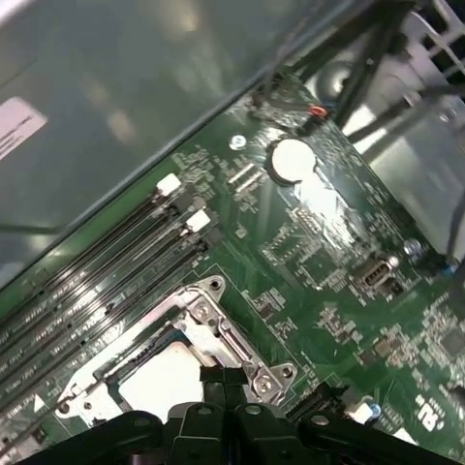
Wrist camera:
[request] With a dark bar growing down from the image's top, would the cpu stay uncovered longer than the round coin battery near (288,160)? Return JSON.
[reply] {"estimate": "yes"}
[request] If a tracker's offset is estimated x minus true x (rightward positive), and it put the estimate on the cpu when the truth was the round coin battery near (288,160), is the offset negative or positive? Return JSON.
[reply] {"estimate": "negative"}
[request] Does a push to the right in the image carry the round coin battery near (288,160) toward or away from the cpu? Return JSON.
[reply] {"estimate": "away from"}
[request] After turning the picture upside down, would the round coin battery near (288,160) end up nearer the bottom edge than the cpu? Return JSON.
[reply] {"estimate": "yes"}
